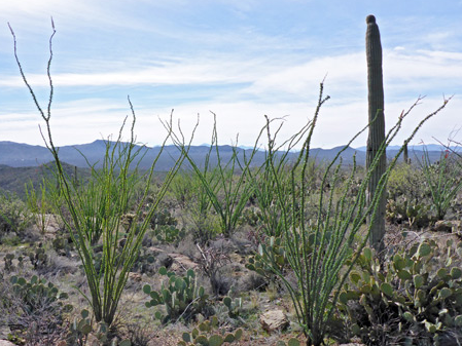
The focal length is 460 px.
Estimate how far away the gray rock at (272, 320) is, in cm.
339.1
